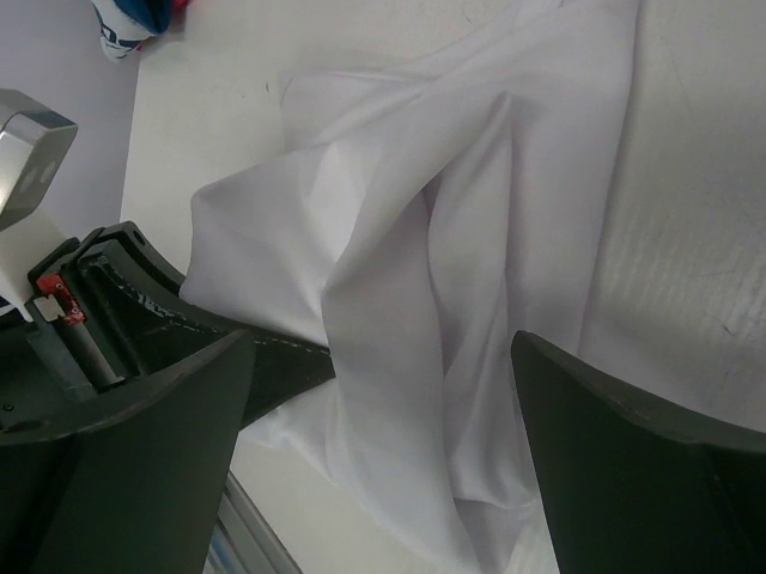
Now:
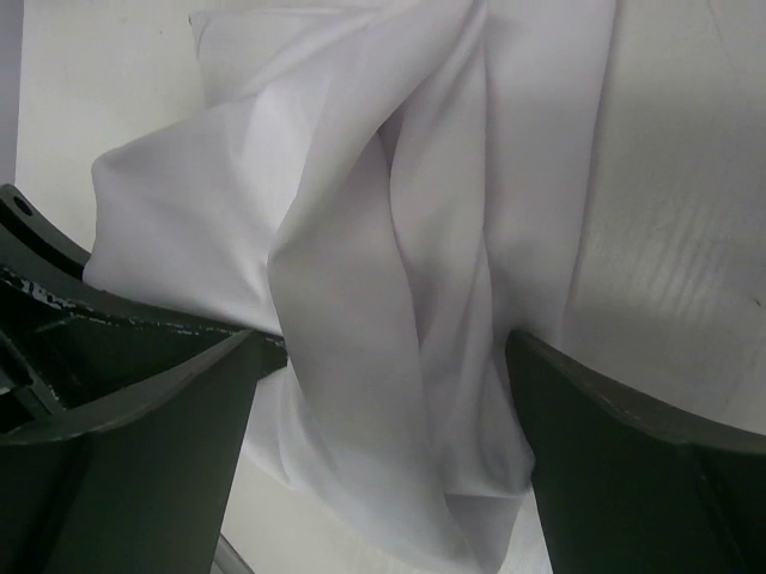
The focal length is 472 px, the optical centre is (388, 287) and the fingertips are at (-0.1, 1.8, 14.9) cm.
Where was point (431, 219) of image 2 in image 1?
[460, 266]
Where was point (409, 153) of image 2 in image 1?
[446, 209]
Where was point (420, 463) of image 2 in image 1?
[435, 468]
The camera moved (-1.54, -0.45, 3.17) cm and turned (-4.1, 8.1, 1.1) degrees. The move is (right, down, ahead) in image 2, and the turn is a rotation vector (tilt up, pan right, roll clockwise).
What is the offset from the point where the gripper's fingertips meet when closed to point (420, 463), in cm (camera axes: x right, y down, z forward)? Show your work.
Match in image 1: (435, 468)
Lens distortion: small
Without the rotation = (435, 468) rotated by (4.1, -8.1, -1.1) degrees = (371, 429)
Parallax in x = 371 - 420 = -49 px
Pixels from centre = 371 - 388 = -17 px
Depth = (focal length * move right - pixels from centre * move ahead) / parallax = (472 * (-1.54) - (-17) * 3.17) / (-49) = (-726.88 - (-53.89)) / (-49) = -672.99 / (-49) = 13.7 cm
Right of the camera = (x - centre x) * depth / focal length = (420 - 388) * 13.7 / 472 = 0.9 cm
Down from the camera = (y - centre y) * depth / focal length = (463 - 287) * 13.7 / 472 = 5.1 cm
From the fingertips = (right, down, depth) - fingertips = (0.9, 5.1, 13.7) - (-0.1, 1.8, 14.9) = (1.0, 3.3, -1.2) cm
Between the fingers? maybe
